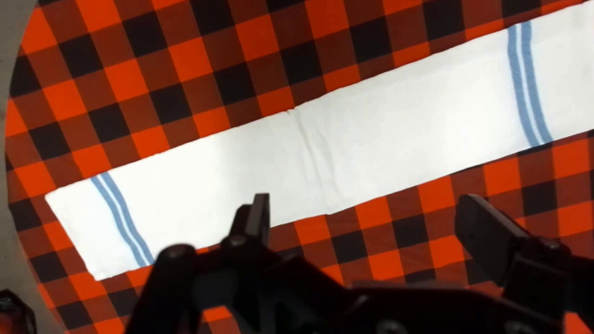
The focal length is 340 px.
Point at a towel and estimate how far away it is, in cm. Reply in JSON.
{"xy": [493, 98], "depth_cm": 39.8}
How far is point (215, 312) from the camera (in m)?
0.493
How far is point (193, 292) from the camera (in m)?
0.096
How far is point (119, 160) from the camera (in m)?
0.430
